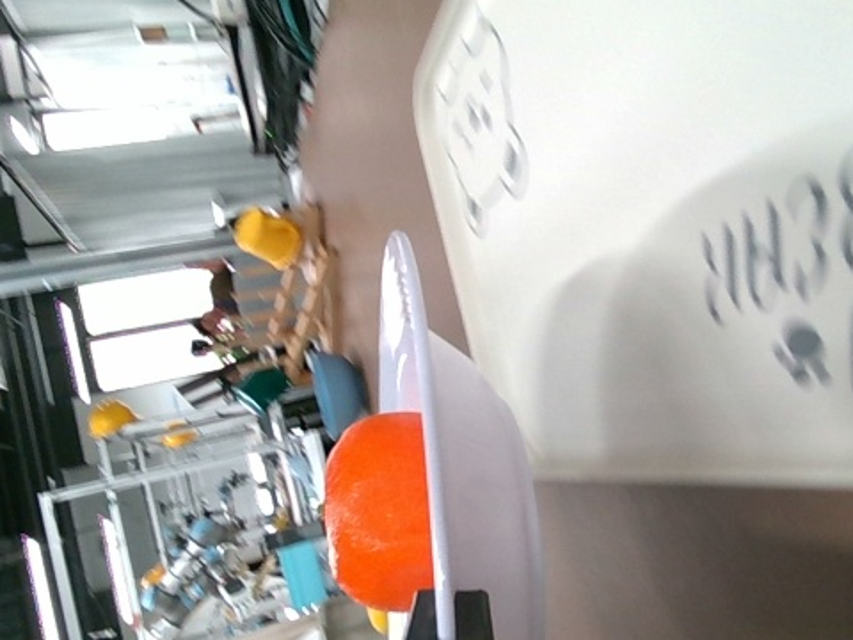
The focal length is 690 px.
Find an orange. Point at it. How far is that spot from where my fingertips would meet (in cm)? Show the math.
Where the fingertips would meet: at (456, 624), depth: about 16.4 cm
Orange: at (377, 512), depth: about 20.3 cm
Ahead = object depth - fingertip depth = 20.3 - 16.4 = 3.9 cm
Right of the fingertips: about -2.6 cm
Down from the fingertips: about -1.9 cm
Distance = sqrt(ahead^2 + right^2 + down^2) = sqrt(3.9^2 + (-2.6)^2 + (-1.9)^2) = 5.1 cm
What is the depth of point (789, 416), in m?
0.22
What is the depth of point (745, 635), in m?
0.27
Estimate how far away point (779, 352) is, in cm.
21.8
